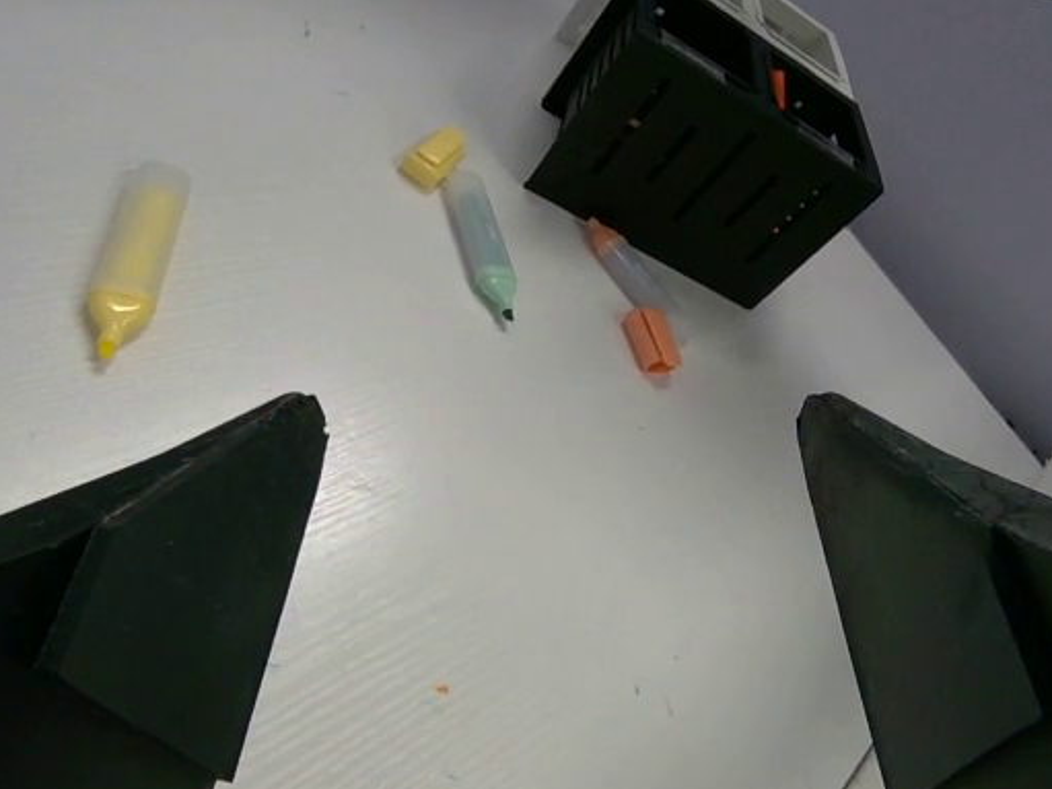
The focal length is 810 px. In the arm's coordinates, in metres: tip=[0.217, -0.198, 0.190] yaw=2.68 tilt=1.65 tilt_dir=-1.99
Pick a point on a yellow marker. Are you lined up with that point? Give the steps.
Yellow marker: pixel (153, 204)
Where the gripper would land if lowered vertically: (275, 710)
Error right in the image ≈ -0.105 m
Error up in the image ≈ 0.180 m
Image right, in the arm's axes = (cos(yaw), sin(yaw)) = (cos(2.68), sin(2.68)) = (-0.895, 0.445)
Image up, in the arm's axes = (-sin(yaw), cos(yaw)) = (-0.445, -0.895)
Move = error right × image right + error up × image up = -0.105 × (-0.895, 0.445) + 0.180 × (-0.445, -0.895) = (0.014, -0.208) m
Target = tip + move = (0.217, -0.198) + (0.014, -0.208) = (0.231, -0.406) m
Distance to move = √(0.014² + (-0.208)²) = 0.208 m
Lined up (within 0.02 m)? 0.208 ≥ 0.02, so no
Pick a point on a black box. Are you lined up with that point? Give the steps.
Black box: pixel (729, 184)
Where the gripper would land if lowered vertically: (275, 710)
Error right in the image ≈ 0.179 m
Error up in the image ≈ 0.323 m
Image right, in the arm's axes = (cos(yaw), sin(yaw)) = (cos(2.68), sin(2.68)) = (-0.895, 0.445)
Image up, in the arm's axes = (-sin(yaw), cos(yaw)) = (-0.445, -0.895)
Move = error right × image right + error up × image up = 0.179 × (-0.895, 0.445) + 0.323 × (-0.445, -0.895) = (-0.304, -0.209) m
Target = tip + move = (0.217, -0.198) + (-0.304, -0.209) = (-0.087, -0.407) m
Distance to move = √((-0.304)² + (-0.209)²) = 0.369 m
Lined up (within 0.02 m)? 0.369 ≥ 0.02, so no
